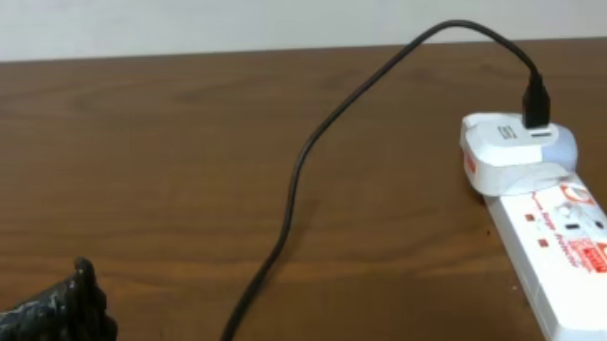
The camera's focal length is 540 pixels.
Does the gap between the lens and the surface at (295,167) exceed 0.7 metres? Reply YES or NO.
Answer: NO
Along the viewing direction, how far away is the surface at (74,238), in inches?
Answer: about 14.9 inches
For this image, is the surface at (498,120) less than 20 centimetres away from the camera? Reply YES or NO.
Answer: NO
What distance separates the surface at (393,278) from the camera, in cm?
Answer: about 32.2 centimetres
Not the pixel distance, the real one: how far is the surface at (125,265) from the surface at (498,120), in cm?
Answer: about 25.4 centimetres
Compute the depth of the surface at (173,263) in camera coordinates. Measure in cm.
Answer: about 35.2 centimetres
